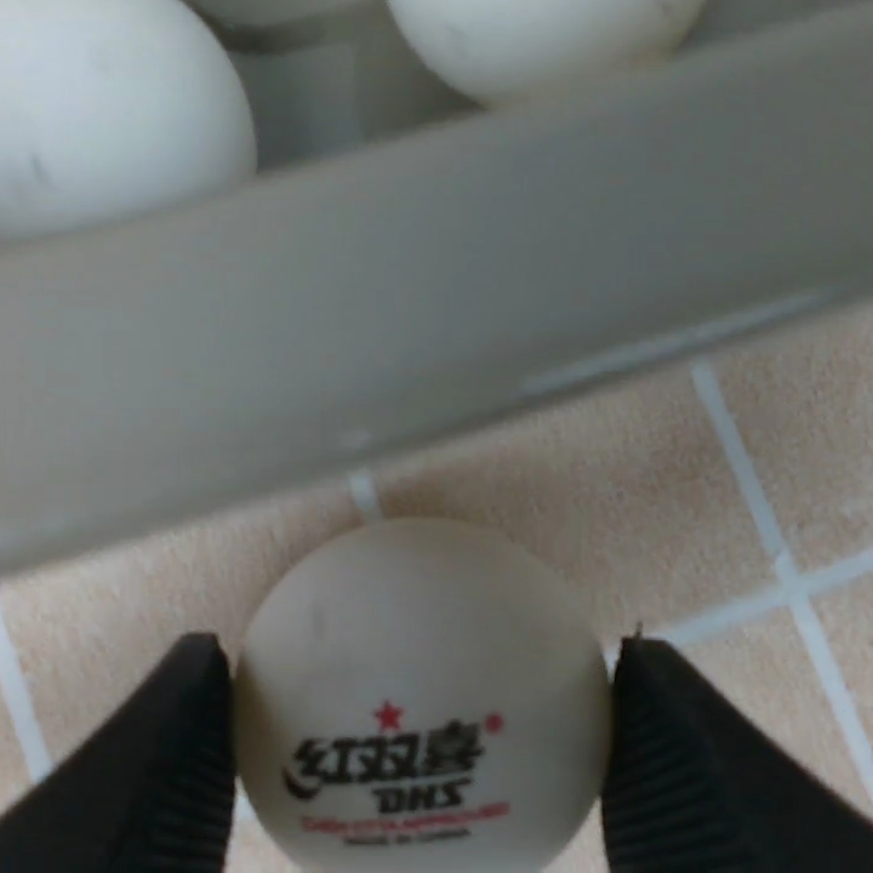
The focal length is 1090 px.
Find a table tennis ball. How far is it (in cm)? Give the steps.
Location: (423, 683)
Edges: (235, 696), (609, 696)
Size in pixels = 609 - 235 = 374 px
True size ~ 3.6 cm
Depth = focal length * true size / size in pixels = 1090 * 3.6 / 374 = 10.5 cm
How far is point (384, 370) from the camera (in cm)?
4.8
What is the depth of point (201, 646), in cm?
11.1
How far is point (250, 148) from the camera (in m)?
0.116
